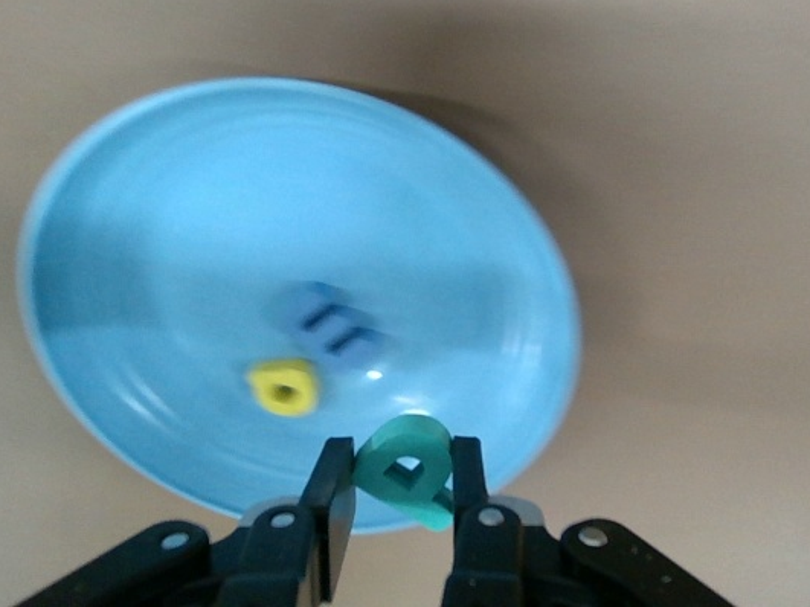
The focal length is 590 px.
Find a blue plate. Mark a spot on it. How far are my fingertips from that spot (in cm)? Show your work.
Where the fingertips would meet: at (400, 471), depth: about 16.4 cm
Blue plate: at (176, 226), depth: about 21.4 cm
Ahead = object depth - fingertip depth = 21.4 - 16.4 = 5.0 cm
Right of the fingertips: about -8.5 cm
Down from the fingertips: about -7.0 cm
Total distance = sqrt(ahead^2 + right^2 + down^2) = sqrt(5.0^2 + (-8.5)^2 + (-7.0)^2) = 12.1 cm
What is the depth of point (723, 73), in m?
0.188
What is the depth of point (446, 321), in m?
0.227
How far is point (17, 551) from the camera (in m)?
0.313
